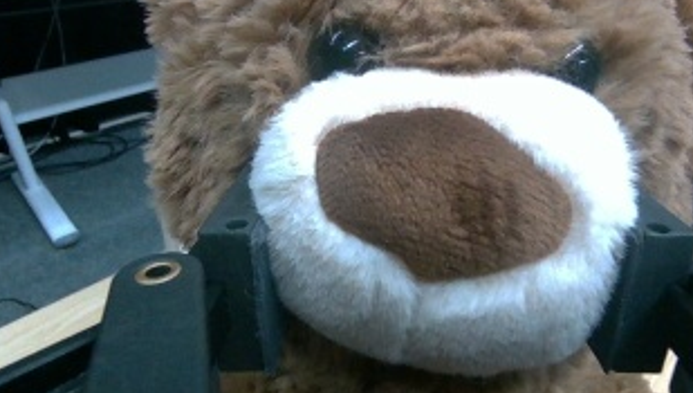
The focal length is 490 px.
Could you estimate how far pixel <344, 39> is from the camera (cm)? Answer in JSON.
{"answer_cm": 8.9}
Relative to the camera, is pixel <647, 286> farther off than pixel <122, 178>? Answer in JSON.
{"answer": false}
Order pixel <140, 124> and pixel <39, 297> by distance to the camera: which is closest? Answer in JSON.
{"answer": "pixel <39, 297>"}
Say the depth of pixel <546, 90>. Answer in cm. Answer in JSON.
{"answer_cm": 7.8}
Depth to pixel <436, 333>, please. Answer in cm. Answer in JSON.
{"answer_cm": 7.3}
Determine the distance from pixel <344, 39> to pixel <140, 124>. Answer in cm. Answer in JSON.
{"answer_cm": 223.4}
